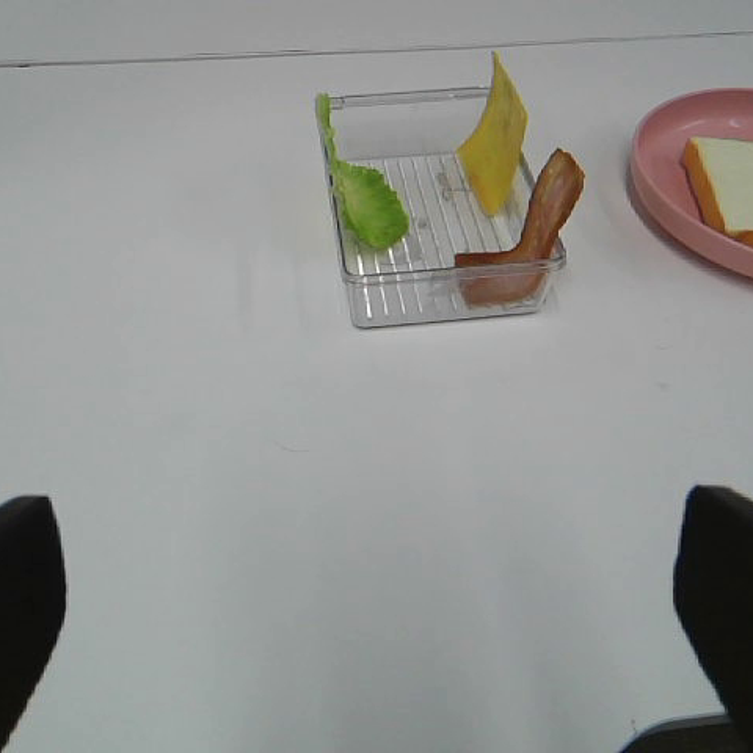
**Tell me whether the jaws would still fall short of the bacon strip once pushed 20 centimeters along their axis.**
Yes

**Would the gripper have to move left or right to meet the bacon strip?**
Right

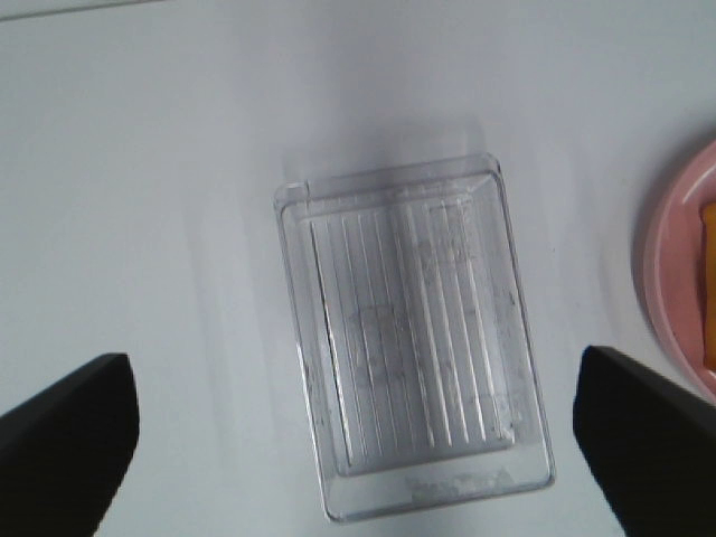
**Tell me whether the jaws would still fall short of the pink plate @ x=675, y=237 once pushed 50 centimeters along their axis.**
No

**Would the gripper have to move left or right to meet the pink plate?**
Right

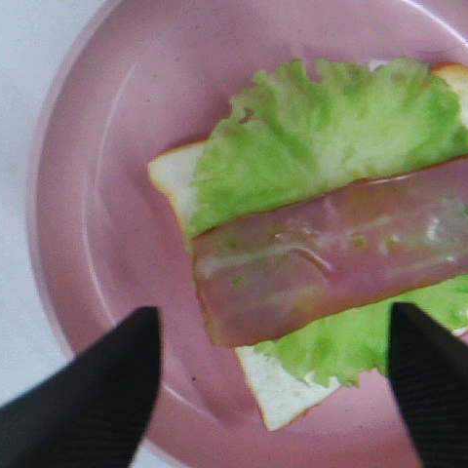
**Tell me whether the jaws would still fall short of the pink plate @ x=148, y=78 once pushed 3 centimeters along their axis.**
Yes

**Would the gripper have to move left or right to meet the pink plate?**
Left

